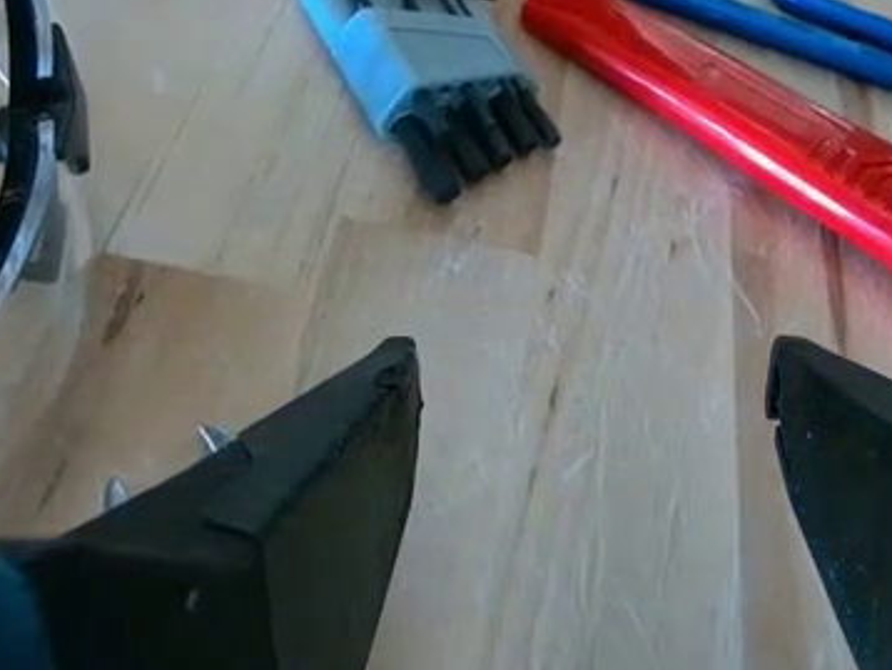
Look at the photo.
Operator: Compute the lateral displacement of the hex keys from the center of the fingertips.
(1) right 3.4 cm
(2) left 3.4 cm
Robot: (2)
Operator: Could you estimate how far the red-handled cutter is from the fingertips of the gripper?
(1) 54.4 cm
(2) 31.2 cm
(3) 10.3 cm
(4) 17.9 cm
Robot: (3)
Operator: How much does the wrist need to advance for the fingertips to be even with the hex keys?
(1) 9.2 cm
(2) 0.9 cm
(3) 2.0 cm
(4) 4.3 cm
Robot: (1)
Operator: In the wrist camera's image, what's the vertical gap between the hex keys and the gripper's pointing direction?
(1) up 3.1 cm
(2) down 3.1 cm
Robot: (1)
